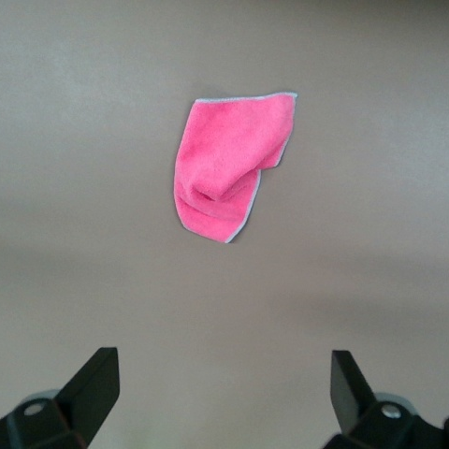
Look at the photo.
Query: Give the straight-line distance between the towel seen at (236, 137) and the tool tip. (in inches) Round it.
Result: 17 in
